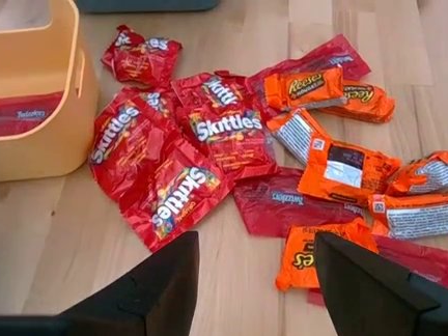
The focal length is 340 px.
Quick one: in the image, is the orange packet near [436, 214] right of the orange bin near [32, 61] or left of it?
(1) right (2) left
1
Toward the orange bin near [32, 61], does the orange packet need to move up or down in the image?
(1) up (2) down
1
